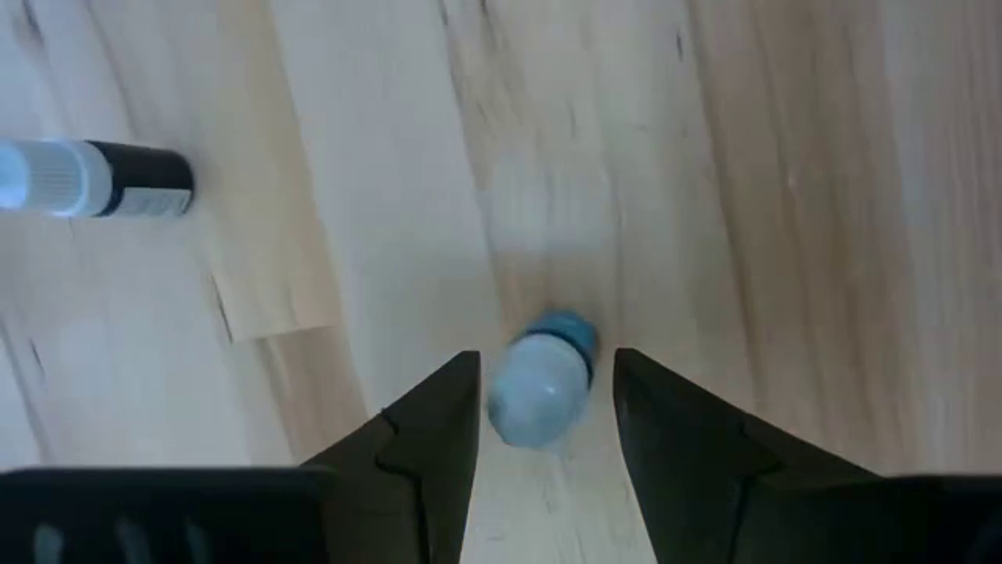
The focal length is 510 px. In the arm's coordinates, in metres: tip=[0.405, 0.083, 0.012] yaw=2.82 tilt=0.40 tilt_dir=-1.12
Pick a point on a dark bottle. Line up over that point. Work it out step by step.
Dark bottle: pixel (102, 177)
Spot straight below the gripper: (552, 375)
Gap right in the picture ≈ -0.104 m
Gap up in the picture ≈ 0.044 m
Picture right, in the arm's axes = (cos(yaw), sin(yaw)) = (cos(2.82), sin(2.82)) = (-0.949, 0.316)
Picture up, in the arm's axes = (-sin(yaw), cos(yaw)) = (-0.316, -0.949)
Move = gap right * picture right + gap up * picture up = -0.104 * (-0.949, 0.316) + 0.044 * (-0.316, -0.949) = (0.085, -0.075) m
New position = tip + move = (0.405, 0.083) + (0.085, -0.075) = (0.490, 0.008) m
Length of the move = sqrt(0.085^2 + (-0.075)^2) = 0.113 m
Already lined up (within 0.02 m)? 0.113 >= 0.02, so no
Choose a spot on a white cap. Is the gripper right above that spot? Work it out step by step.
White cap: pixel (539, 384)
Spot straight below the gripper: (552, 375)
Gap right in the picture ≈ 0.001 m
Gap up in the picture ≈ 0.001 m
Picture right, in the arm's axes = (cos(yaw), sin(yaw)) = (cos(2.82), sin(2.82)) = (-0.949, 0.316)
Picture up, in the arm's axes = (-sin(yaw), cos(yaw)) = (-0.316, -0.949)
Move = gap right * picture right + gap up * picture up = 0.001 * (-0.949, 0.316) + 0.001 * (-0.316, -0.949) = (-0.001, -0.001) m
New position = tip + move = (0.405, 0.083) + (-0.001, -0.001) = (0.404, 0.082) m
Length of the move = sqrt((-0.001)^2 + (-0.001)^2) = 0.001 m
Lined up (within 0.02 m)? 0.001 < 0.02, so yes
